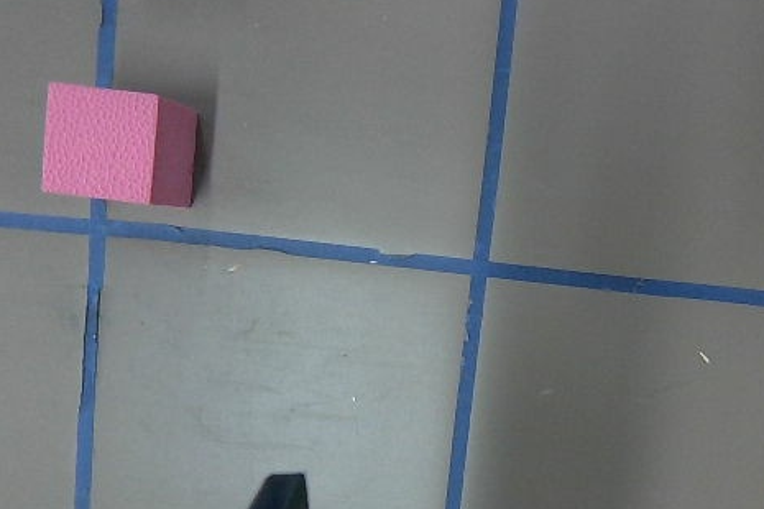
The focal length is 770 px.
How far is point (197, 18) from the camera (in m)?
0.45
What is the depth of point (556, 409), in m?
0.49
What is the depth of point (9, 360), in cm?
47.9
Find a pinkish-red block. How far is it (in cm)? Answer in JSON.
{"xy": [117, 145], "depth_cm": 40.4}
